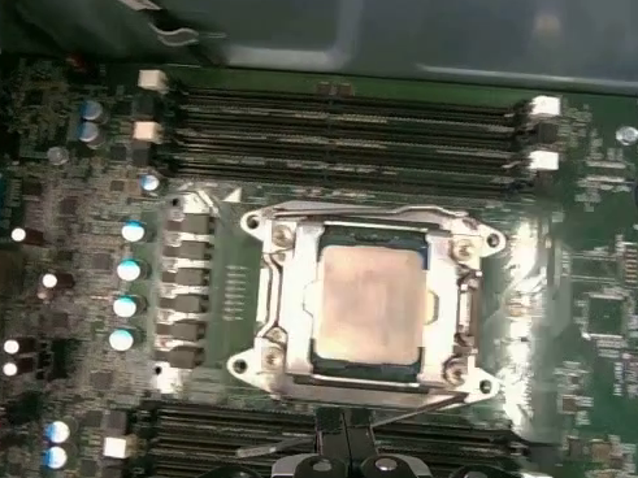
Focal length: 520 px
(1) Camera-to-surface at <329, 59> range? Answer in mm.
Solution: 203mm
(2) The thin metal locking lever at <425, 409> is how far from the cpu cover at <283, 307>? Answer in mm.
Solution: 66mm
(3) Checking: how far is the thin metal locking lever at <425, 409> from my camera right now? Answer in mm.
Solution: 195mm
